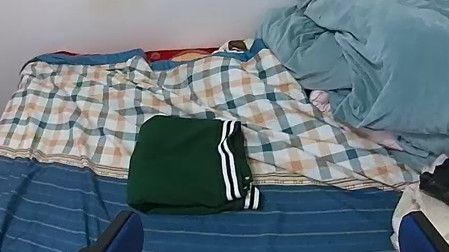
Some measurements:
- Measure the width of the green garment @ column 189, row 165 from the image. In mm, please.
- 381 mm
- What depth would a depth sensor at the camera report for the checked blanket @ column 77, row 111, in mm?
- 1141 mm
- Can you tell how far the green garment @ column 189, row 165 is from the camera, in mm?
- 969 mm
